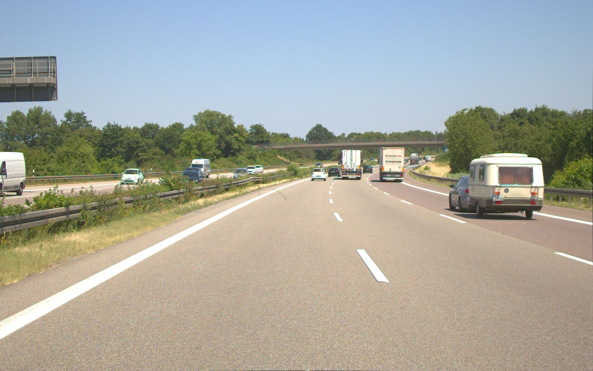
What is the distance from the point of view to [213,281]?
14.5 m

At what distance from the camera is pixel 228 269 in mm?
16261

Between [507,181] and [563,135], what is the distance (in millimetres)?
39939

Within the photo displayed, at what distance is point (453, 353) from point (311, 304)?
335 cm

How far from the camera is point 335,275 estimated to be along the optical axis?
50.9 feet

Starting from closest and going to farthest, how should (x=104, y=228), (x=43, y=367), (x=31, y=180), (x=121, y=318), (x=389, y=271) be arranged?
(x=43, y=367) → (x=121, y=318) → (x=389, y=271) → (x=104, y=228) → (x=31, y=180)

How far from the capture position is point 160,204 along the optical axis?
35.6 m

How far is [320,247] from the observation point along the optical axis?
2086cm

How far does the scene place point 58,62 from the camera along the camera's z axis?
67.1 metres

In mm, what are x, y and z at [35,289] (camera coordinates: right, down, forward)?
(-3262, 1348, 13309)

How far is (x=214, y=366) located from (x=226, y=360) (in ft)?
0.78

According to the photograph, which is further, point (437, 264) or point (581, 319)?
point (437, 264)

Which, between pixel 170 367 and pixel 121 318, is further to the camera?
pixel 121 318

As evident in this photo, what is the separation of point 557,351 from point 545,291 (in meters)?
4.83

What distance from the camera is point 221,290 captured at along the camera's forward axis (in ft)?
44.0

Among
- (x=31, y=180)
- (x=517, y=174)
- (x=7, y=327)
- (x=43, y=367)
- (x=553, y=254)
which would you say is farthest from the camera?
(x=31, y=180)

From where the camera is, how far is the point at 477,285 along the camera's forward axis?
1436 centimetres

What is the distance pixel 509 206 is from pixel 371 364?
85.0ft

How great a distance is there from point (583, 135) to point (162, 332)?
60.9m

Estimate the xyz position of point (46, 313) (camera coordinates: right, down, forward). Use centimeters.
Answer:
(-260, 138, 1111)

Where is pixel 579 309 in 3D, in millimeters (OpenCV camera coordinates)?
(3186, 1419, 11816)

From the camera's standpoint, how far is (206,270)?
16213 millimetres

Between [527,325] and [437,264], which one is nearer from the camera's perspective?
[527,325]
